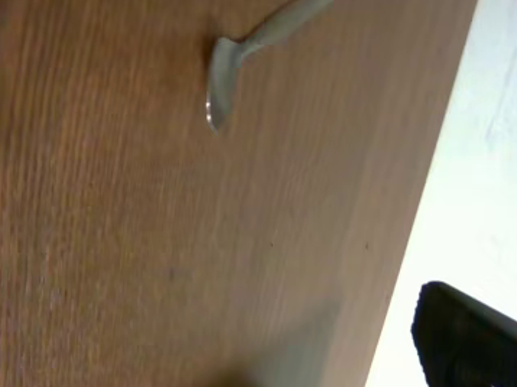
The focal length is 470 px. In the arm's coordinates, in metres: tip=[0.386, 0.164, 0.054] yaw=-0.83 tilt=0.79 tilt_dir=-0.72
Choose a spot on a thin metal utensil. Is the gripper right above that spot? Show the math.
Thin metal utensil: at (228, 57)
Where the gripper would land: (32, 195)
Offset right in the image: about 0.084 m
Offset up in the image: about 0.031 m
Image right, in the arm's axes = (cos(yaw), sin(yaw)) = (cos(-0.83), sin(-0.83)) = (0.675, -0.738)
Image up, in the arm's axes = (-sin(yaw), cos(yaw)) = (0.738, 0.675)
Move = offset right * image right + offset up * image up = 0.084 * (0.675, -0.738) + 0.031 * (0.738, 0.675) = (0.080, -0.041) m
New position = tip + move = (0.386, 0.164) + (0.080, -0.041) = (0.466, 0.123) m
Length of the move = sqrt(0.080^2 + (-0.041)^2) = 0.090 m
Lined up (within 0.02 m)? 0.090 >= 0.02, so no
